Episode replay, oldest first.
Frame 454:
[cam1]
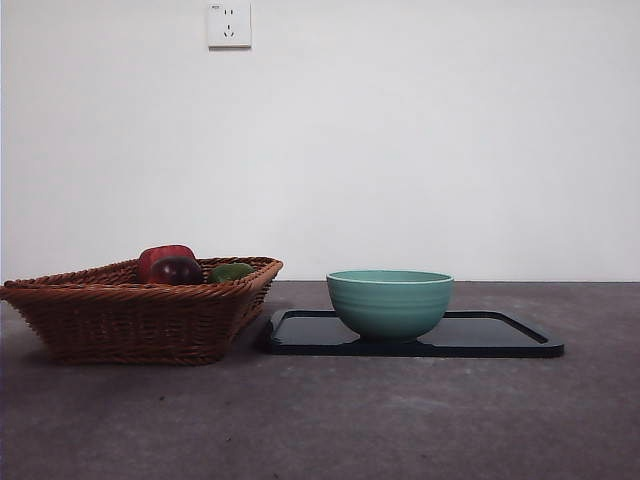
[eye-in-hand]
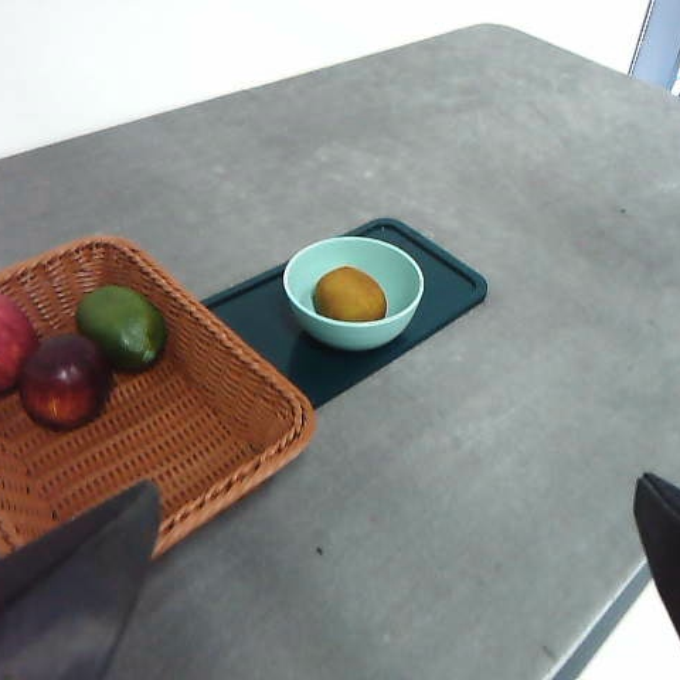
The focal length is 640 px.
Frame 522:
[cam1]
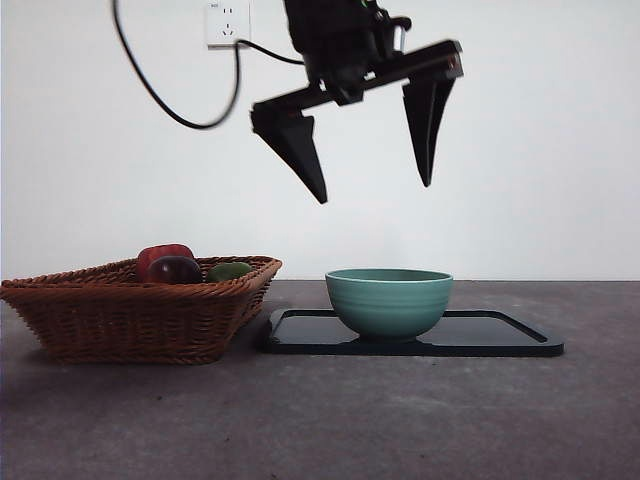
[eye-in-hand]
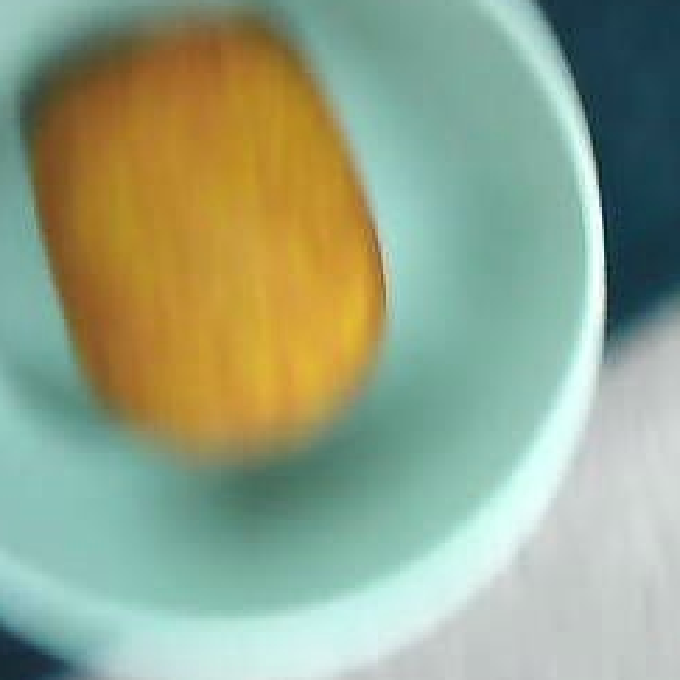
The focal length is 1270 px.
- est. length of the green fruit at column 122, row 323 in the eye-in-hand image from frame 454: 2.9 inches
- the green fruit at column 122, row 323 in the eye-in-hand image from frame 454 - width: 2.0 inches
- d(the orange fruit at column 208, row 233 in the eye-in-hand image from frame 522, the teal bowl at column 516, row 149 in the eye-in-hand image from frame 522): 2.2 inches
